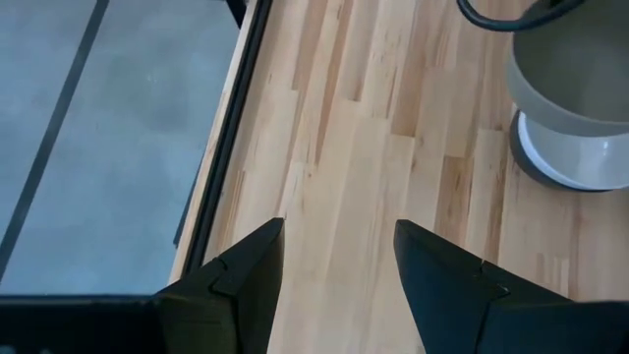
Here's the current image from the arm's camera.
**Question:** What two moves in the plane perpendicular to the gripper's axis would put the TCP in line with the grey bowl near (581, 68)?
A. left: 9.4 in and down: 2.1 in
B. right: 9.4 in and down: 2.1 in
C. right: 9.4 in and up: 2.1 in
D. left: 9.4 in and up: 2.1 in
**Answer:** C.

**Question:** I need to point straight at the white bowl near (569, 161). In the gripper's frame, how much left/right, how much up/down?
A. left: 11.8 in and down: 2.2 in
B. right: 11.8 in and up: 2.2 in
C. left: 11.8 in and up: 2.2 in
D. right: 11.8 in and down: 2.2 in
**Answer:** D.

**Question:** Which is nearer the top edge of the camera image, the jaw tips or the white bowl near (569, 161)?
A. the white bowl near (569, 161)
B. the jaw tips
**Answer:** A.

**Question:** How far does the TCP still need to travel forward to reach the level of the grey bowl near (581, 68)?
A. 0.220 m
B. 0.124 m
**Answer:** A.

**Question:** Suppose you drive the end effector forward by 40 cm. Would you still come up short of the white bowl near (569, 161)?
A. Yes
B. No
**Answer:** B.

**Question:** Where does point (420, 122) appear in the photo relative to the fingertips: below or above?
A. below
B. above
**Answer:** B.

